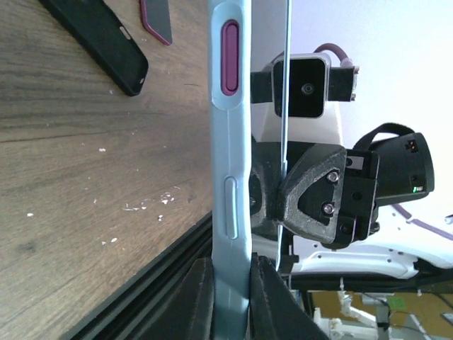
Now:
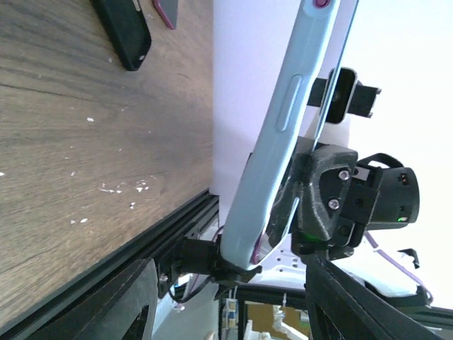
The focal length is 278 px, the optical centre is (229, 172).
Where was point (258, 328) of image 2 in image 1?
[327, 315]
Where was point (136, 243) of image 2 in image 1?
[172, 251]
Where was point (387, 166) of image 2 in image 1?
[395, 135]
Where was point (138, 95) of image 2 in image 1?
[146, 115]
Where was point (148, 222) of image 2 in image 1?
[180, 230]
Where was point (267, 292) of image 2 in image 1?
[320, 278]
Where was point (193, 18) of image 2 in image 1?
[191, 27]
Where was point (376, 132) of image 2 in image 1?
[409, 92]
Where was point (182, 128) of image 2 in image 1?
[201, 135]
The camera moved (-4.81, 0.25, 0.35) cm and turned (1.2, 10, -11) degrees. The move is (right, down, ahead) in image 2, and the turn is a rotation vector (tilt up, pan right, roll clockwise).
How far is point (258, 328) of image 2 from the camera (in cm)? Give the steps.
In image 1: (327, 315)
Lens distortion: small
Without the rotation = (327, 315) rotated by (-1.2, -10, 11) degrees = (248, 328)
Disparity in x = 248 - 258 = -10 px
Pixels from centre = 248 - 229 = 19 px
Depth = (focal length * move right - pixels from centre * move ahead) / disparity = (278 * (-4.81) - 19 * 0.35) / (-10) = (-1337.18 - 6.65) / (-10) = -1343.83 / (-10) = 134.4 cm
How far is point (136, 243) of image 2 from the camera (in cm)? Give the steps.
In image 1: (172, 251)
Lens distortion: small
Without the rotation = (172, 251) rotated by (-1.2, -10, 11) degrees = (103, 244)
Disparity in x = 103 - 136 = -33 px
Pixels from centre = 103 - 229 = -126 px
Depth = (focal length * move right - pixels from centre * move ahead) / disparity = (278 * (-4.81) - (-126) * 0.35) / (-33) = (-1337.18 - (-44.1)) / (-33) = -1293.08 / (-33) = 39.2 cm
